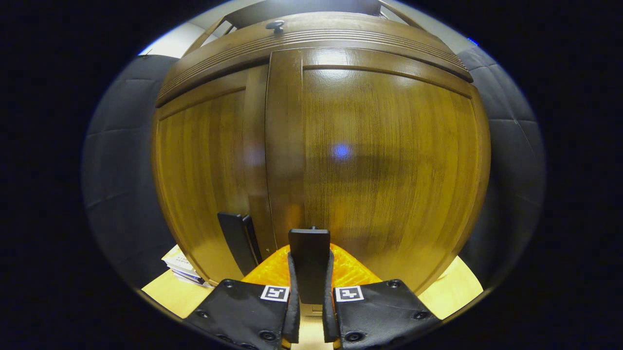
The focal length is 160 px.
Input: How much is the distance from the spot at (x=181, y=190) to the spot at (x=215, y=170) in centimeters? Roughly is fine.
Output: about 10cm
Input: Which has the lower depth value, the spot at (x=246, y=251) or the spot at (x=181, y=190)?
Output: the spot at (x=246, y=251)
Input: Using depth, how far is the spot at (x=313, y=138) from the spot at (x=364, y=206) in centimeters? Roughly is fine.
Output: about 8cm
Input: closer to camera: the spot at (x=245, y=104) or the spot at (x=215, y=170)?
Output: the spot at (x=245, y=104)
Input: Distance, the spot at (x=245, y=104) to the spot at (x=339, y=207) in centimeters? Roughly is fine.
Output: about 15cm
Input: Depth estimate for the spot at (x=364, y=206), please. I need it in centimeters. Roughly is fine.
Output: about 14cm
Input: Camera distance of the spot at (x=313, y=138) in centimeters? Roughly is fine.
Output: about 13cm
